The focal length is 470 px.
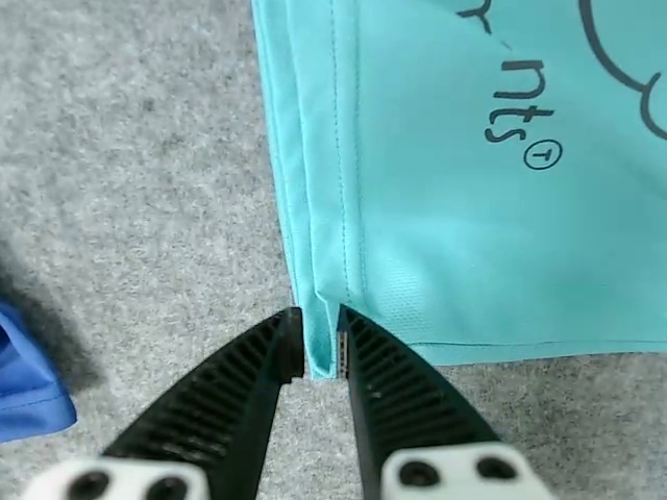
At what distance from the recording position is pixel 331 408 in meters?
0.201

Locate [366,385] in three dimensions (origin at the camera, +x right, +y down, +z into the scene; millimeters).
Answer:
(9, 29, 98)

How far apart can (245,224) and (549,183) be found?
0.104 m

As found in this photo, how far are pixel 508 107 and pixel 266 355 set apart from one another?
0.106 meters

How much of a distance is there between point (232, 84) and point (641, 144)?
0.131 metres

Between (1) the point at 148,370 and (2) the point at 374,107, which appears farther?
(1) the point at 148,370

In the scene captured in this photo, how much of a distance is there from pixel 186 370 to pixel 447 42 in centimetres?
15.5

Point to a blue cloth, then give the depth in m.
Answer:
(25,384), 0.184 m

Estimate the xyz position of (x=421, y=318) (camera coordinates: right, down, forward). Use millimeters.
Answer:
(36, 26, 169)

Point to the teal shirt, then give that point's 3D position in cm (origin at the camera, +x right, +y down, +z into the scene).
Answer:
(469,208), at (5.0, -1.2, 15.8)

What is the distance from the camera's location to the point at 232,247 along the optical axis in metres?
0.175

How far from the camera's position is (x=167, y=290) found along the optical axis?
0.182m

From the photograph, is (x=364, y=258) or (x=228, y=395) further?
(x=364, y=258)

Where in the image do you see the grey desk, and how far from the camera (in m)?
(134, 189), 0.168 m

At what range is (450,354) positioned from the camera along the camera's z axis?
17.6cm

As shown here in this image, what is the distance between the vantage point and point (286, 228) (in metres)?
0.170

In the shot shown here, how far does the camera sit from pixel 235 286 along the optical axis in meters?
0.181

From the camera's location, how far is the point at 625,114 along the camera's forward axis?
0.480ft

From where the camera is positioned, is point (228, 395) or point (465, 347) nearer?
point (228, 395)

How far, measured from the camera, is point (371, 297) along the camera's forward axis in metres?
0.170
